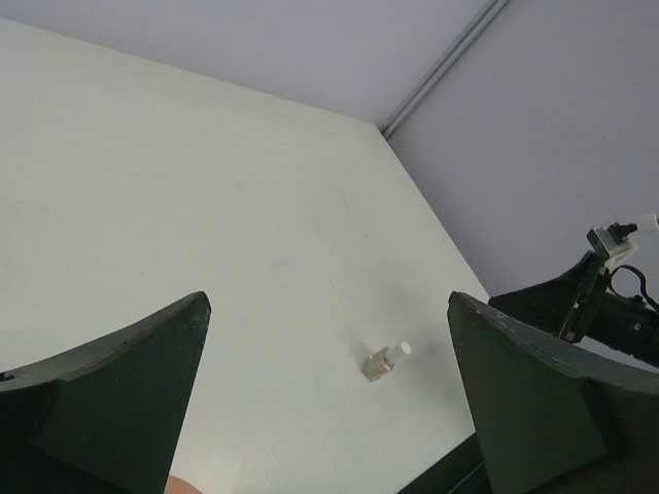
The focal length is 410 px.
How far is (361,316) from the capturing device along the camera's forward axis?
57.1cm

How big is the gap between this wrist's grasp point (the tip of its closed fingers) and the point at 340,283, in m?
0.436

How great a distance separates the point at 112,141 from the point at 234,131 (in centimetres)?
20.2

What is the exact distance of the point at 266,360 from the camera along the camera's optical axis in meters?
0.438

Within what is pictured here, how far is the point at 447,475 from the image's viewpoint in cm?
49.4

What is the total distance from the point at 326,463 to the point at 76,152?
1.420 ft

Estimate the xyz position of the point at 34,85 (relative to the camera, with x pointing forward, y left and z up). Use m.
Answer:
(0.468, 0.348, 0.196)

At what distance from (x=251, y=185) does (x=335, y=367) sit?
28.8 cm

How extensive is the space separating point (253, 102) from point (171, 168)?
27.9 centimetres

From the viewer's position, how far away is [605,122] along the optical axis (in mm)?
734

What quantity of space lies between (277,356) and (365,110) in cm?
71.7

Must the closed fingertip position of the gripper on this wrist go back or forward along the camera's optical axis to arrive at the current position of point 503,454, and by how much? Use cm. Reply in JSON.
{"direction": "back", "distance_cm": 4.8}

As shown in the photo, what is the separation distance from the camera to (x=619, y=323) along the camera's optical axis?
16.55 inches

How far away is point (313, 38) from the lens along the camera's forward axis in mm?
746

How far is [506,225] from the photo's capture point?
86.5 cm

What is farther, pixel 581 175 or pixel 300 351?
pixel 581 175

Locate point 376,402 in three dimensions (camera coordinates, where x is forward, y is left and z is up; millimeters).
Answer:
(493, -55, -183)

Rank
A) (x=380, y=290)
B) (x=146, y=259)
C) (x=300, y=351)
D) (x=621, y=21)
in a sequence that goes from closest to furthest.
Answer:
(x=146, y=259) < (x=300, y=351) < (x=380, y=290) < (x=621, y=21)

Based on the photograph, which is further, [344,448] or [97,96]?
[97,96]

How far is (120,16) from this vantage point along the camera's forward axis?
0.575m

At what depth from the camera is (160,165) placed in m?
0.512

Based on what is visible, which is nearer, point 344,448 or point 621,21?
point 344,448

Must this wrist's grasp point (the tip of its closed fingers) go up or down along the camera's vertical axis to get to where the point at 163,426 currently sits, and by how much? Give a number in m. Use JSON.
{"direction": "down", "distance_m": 0.031}

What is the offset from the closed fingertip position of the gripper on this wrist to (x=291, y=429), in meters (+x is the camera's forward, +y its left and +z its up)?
(0.259, 0.039, -0.162)

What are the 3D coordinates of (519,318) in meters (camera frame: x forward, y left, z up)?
(0.445, -0.208, -0.072)

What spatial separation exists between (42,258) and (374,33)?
27.96 inches

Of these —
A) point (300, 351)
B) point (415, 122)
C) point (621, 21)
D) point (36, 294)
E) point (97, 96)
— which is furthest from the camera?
point (415, 122)
